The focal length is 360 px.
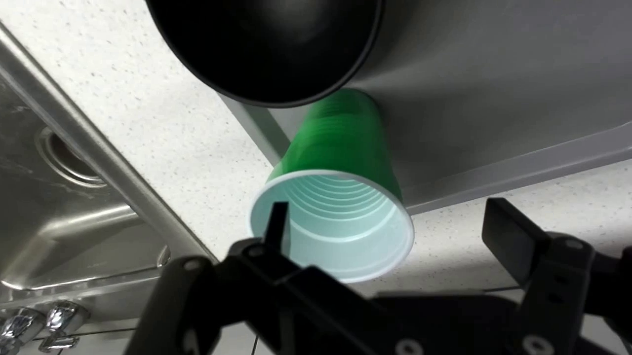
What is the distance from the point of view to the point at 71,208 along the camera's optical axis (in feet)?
2.01

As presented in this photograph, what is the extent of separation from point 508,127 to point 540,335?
0.24 metres

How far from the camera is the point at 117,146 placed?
341 mm

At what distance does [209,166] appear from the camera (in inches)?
13.54

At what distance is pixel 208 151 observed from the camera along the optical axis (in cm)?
33.1

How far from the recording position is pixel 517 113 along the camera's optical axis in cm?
26.7

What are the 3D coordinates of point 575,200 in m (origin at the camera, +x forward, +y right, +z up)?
(0.317, 0.225, -0.024)

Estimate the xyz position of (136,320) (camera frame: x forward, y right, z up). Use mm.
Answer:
(582, -296, -237)

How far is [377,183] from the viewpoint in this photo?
0.17m

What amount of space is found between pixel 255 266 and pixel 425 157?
23.0 cm

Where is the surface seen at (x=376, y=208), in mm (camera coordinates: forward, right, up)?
(236, 38, -23)

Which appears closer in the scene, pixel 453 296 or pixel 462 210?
pixel 453 296

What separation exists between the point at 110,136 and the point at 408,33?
0.905 feet

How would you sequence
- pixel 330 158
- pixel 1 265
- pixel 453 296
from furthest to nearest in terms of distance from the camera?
1. pixel 1 265
2. pixel 330 158
3. pixel 453 296

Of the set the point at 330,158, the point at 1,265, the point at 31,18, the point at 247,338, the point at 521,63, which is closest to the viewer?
the point at 330,158

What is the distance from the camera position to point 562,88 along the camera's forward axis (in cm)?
25.1

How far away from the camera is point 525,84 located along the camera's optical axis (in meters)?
0.25

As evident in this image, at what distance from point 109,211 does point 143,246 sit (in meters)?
0.12

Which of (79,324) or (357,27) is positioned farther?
(79,324)

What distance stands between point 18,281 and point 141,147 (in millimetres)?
434

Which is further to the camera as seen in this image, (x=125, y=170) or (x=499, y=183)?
(x=125, y=170)

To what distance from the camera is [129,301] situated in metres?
0.54

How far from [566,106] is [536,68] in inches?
1.59
